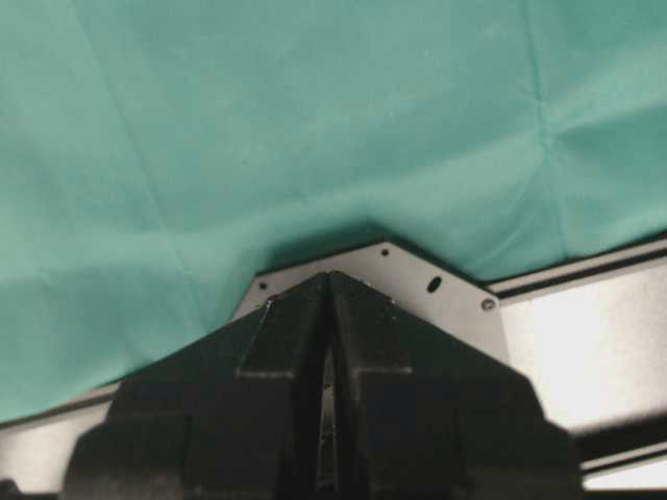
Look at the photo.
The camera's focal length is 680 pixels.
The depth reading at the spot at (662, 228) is 404 millimetres.
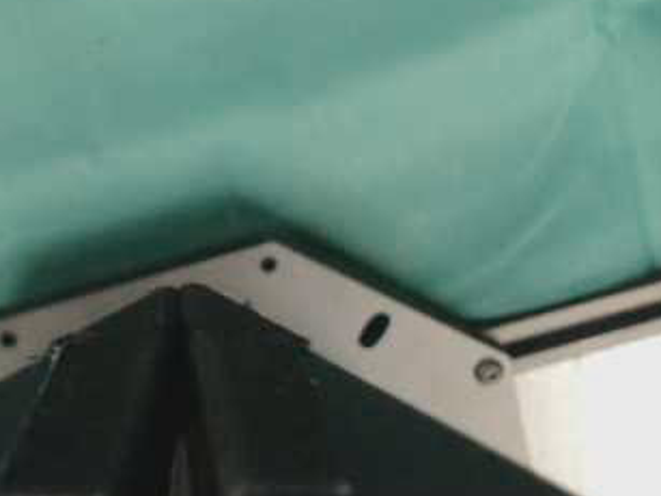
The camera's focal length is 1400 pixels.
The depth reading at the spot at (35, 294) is 401 millimetres.
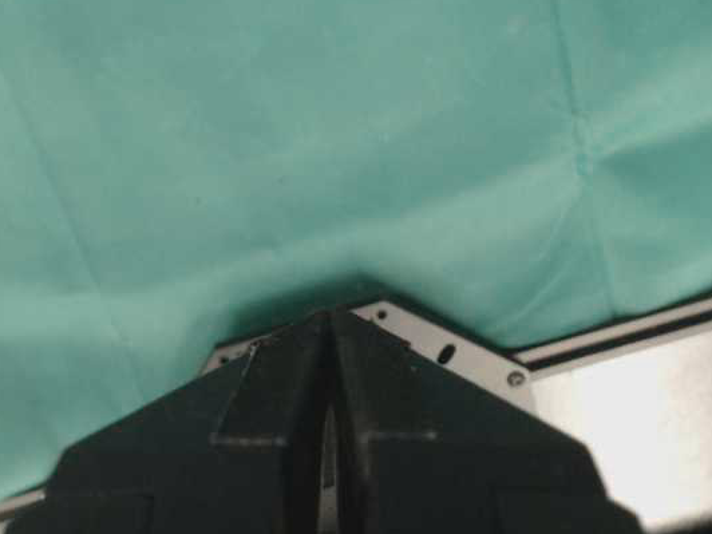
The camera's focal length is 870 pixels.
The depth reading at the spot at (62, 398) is 421 millimetres.
